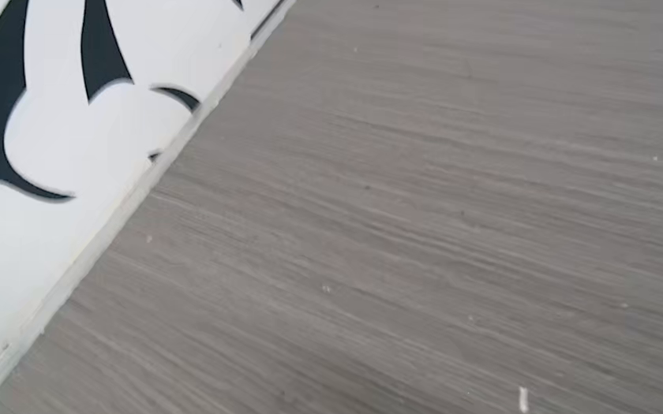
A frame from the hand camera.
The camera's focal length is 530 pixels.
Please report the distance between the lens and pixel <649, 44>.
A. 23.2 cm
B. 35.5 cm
B
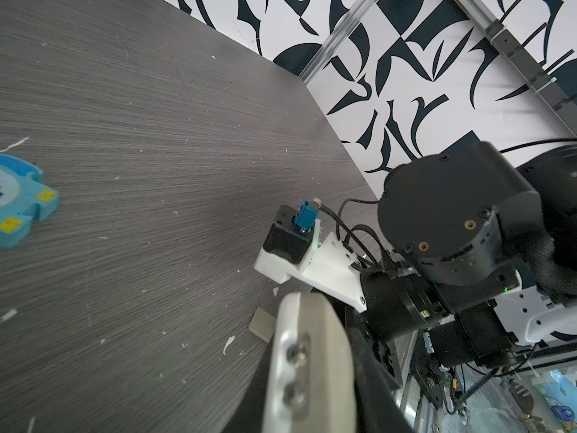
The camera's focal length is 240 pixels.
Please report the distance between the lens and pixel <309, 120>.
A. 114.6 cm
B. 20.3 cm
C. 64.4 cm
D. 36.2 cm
C
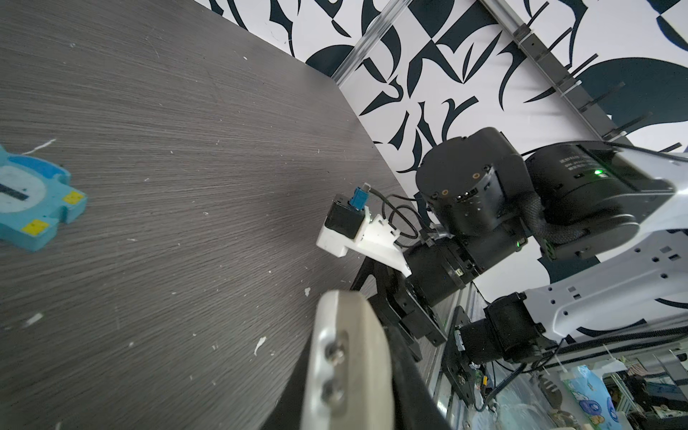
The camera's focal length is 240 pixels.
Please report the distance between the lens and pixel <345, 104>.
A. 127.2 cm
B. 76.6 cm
B
